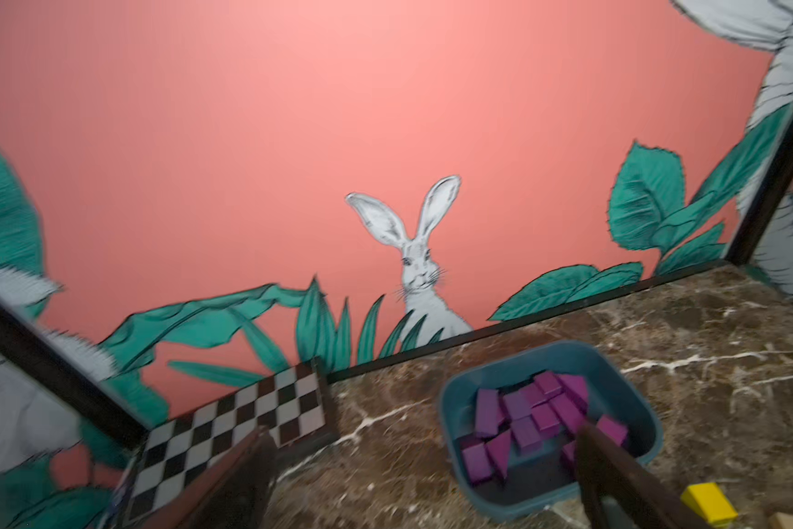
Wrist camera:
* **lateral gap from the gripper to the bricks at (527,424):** Right: 139 millimetres
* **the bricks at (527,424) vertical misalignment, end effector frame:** Down: 271 millimetres
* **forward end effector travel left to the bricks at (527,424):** 214 millimetres
